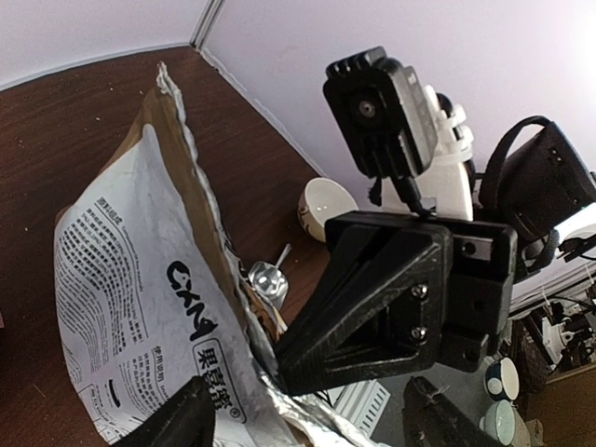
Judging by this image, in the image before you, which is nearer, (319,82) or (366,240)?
(366,240)

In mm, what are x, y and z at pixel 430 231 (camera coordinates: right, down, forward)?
(53, -1, 125)

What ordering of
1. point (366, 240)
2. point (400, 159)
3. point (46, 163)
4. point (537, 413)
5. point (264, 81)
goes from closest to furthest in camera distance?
point (400, 159)
point (366, 240)
point (46, 163)
point (264, 81)
point (537, 413)

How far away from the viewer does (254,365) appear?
0.10 m

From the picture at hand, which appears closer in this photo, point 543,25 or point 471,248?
point 471,248

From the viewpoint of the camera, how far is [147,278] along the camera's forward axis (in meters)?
0.15

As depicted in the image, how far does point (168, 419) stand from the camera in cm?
6.4

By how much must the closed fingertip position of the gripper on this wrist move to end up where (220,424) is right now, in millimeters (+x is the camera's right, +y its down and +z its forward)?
(-38, 29, 21)

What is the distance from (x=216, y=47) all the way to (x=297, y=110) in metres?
0.29

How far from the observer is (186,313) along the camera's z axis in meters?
0.13

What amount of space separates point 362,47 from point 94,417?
2.223 feet

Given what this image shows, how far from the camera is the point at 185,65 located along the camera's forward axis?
0.60 meters

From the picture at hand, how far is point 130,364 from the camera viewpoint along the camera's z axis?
0.14m

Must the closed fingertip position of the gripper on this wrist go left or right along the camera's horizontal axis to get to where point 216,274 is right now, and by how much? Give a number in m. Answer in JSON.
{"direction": "left", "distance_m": 0.038}

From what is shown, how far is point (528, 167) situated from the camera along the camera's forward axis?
0.15m

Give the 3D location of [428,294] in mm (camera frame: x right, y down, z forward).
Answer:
(51, 26, 121)

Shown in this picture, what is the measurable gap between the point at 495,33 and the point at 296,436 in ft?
2.04

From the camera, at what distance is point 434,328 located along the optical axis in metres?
0.13

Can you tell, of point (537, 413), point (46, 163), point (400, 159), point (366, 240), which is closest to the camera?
point (400, 159)

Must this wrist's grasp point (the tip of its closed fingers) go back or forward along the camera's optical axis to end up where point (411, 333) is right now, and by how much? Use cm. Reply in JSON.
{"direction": "forward", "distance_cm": 3.3}

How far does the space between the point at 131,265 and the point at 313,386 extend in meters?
0.12

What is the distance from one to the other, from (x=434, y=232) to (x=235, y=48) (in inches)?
29.48

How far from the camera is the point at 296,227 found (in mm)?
539

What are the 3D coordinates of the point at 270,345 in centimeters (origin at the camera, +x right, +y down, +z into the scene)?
(-1.3, 4.1, 10.9)

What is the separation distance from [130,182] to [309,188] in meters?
0.39

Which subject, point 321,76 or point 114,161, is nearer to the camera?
point 114,161

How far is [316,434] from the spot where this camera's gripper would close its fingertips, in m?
0.03
